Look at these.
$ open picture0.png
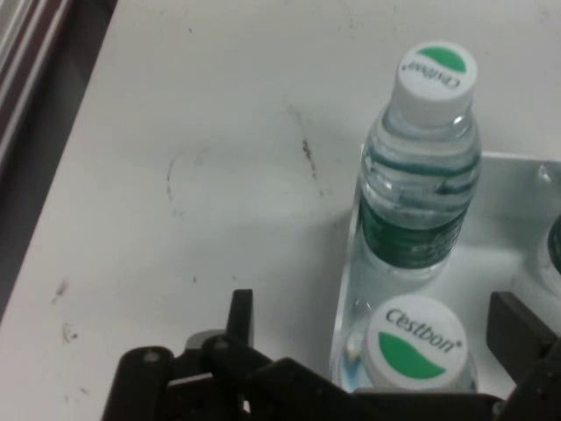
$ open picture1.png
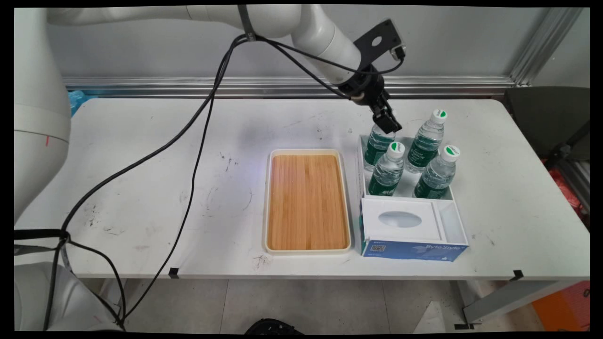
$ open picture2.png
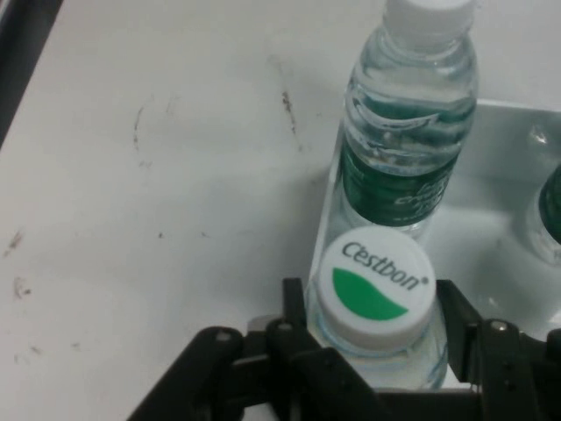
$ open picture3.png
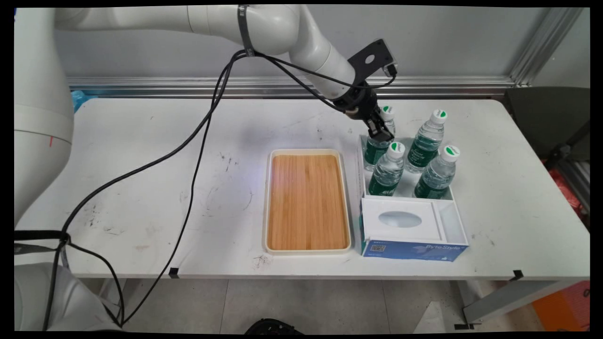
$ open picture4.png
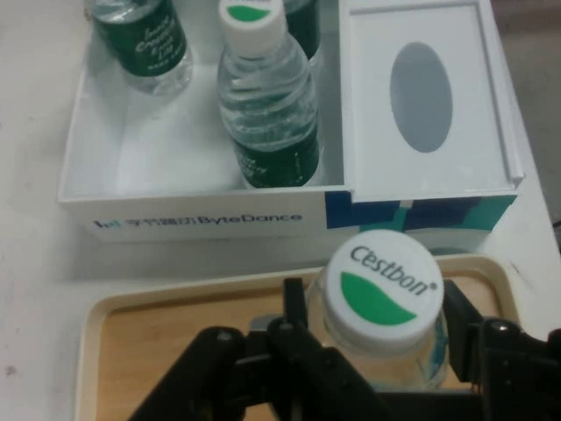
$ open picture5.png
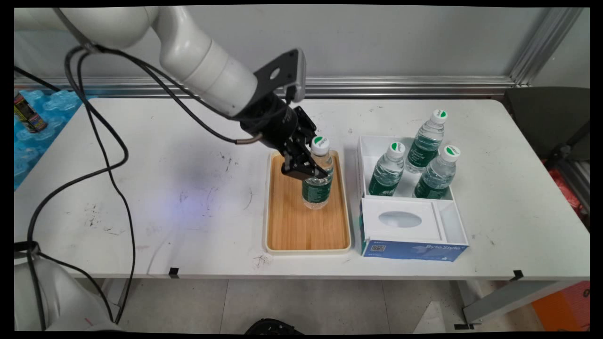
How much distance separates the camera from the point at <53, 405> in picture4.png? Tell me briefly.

The point at <53, 405> in picture4.png sits about 379 millimeters away.

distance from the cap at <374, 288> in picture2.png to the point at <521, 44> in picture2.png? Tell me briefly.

About 326 millimeters apart.

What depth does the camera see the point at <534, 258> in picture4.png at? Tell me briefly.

Around 385 millimeters.

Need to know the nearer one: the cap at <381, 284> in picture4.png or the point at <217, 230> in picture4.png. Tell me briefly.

That's the cap at <381, 284> in picture4.png.

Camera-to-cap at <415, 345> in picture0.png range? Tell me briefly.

Looks like 166 millimeters.

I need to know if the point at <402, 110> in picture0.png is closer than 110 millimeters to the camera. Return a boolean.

false

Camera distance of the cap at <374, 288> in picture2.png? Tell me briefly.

Estimated at 152 millimeters.

